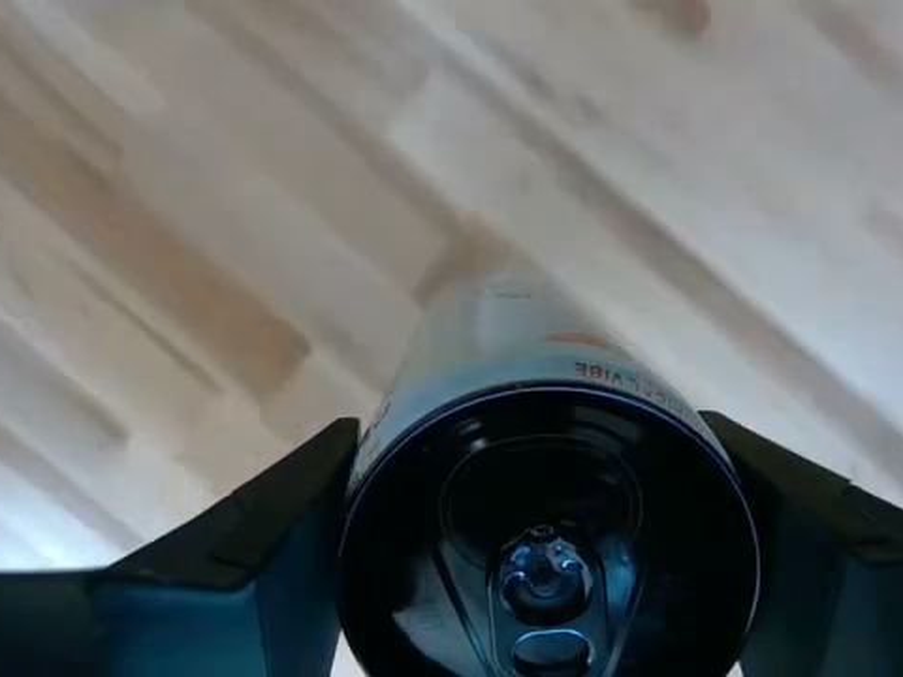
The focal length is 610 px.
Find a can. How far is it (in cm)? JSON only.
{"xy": [550, 555], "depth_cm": 7.0}
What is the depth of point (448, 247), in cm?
25.6
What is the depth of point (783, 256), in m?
0.24
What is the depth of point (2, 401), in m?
0.29
